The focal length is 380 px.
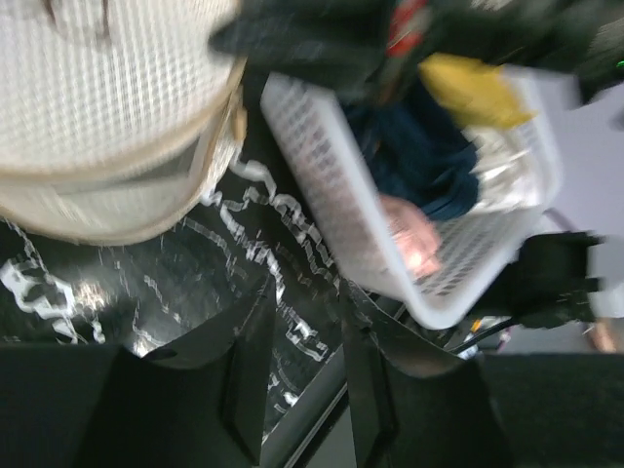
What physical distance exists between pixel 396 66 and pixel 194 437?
6.19 inches

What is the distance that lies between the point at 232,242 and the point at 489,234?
253 millimetres

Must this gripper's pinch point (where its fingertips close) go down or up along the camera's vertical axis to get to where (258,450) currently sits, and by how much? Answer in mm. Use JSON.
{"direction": "down", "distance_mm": 53}

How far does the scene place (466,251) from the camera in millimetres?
360

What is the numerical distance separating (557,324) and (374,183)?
22.4cm

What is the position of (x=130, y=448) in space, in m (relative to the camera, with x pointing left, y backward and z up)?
(0.022, -0.044, -0.025)

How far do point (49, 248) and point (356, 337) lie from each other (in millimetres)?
205

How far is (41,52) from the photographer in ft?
0.48

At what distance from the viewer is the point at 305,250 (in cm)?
34.1

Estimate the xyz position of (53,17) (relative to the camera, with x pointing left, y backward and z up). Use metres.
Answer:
(0.103, -0.148, 0.087)

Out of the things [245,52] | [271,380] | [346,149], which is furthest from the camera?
[271,380]

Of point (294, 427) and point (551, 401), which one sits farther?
point (294, 427)

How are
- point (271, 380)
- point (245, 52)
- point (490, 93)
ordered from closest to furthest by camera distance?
point (245, 52) < point (271, 380) < point (490, 93)

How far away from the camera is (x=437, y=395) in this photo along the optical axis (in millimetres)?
46

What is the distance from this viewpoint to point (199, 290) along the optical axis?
0.28 metres

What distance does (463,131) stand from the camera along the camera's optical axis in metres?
0.37

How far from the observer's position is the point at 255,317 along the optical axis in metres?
0.11

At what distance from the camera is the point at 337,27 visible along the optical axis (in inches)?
6.89

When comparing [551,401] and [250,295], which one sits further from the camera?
[250,295]

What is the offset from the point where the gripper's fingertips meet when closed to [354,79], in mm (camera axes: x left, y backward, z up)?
(-21, -30, 94)

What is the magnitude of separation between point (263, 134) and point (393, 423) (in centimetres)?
30.2

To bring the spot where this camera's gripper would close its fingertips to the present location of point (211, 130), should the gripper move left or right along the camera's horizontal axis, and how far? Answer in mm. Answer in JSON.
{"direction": "left", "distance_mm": 47}

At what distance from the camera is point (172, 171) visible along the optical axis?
0.18 meters

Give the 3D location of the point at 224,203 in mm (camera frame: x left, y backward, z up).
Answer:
(70, -300, 27)

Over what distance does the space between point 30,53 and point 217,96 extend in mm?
72

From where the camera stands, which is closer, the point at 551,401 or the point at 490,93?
the point at 551,401

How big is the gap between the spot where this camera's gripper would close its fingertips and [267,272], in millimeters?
169
